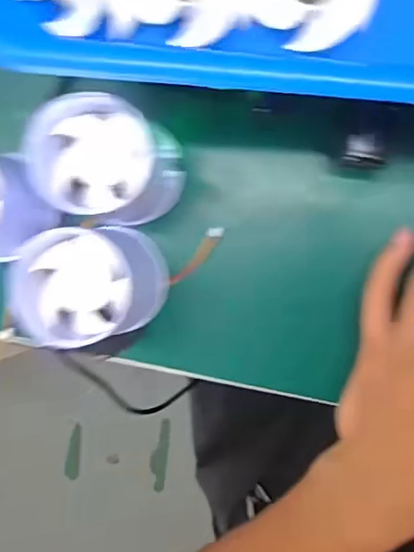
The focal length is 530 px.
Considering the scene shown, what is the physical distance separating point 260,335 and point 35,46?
0.194m

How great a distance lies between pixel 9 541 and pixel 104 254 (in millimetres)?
2013

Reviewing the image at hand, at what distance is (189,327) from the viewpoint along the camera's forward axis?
32.1 cm

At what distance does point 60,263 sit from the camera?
25.6 centimetres

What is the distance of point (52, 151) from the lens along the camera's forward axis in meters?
0.248

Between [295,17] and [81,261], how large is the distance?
14.0 centimetres

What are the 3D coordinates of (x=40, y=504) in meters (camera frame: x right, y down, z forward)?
(-0.573, 0.816, 2.009)

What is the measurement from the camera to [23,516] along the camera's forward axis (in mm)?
2007

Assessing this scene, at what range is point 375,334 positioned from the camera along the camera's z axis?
24.9cm

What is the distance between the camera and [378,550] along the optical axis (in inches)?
9.68

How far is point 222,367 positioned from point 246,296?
46 mm

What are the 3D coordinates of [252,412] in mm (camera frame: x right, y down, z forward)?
(42, 120, 464)

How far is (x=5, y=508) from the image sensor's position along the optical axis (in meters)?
2.019

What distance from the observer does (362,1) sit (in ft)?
0.615

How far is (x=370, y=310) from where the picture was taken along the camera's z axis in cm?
25.2

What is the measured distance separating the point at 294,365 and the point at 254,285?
5.6 centimetres

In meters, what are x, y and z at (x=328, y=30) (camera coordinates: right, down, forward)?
(0.047, -0.093, 0.194)
